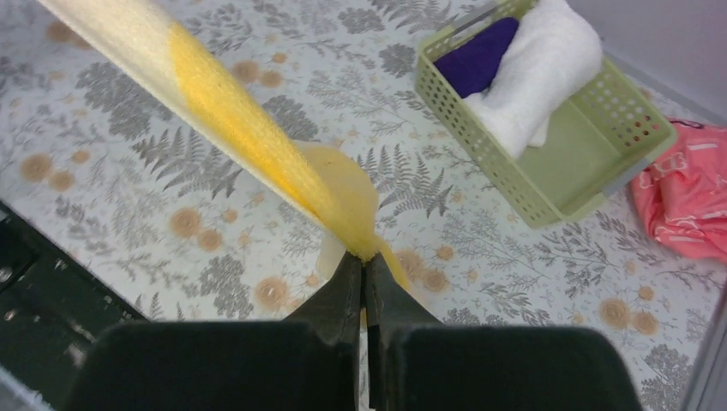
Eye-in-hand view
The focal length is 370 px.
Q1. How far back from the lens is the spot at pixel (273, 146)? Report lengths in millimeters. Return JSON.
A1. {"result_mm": 125}

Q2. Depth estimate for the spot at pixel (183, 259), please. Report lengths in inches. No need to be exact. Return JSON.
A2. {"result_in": 18}

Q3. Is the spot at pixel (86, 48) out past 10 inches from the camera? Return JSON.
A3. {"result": true}

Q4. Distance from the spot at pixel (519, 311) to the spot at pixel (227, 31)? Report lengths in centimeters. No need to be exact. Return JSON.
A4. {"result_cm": 58}

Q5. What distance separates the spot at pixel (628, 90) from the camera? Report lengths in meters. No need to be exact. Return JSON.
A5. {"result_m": 0.49}

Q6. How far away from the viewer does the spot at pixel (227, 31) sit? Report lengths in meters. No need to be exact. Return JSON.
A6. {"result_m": 0.56}

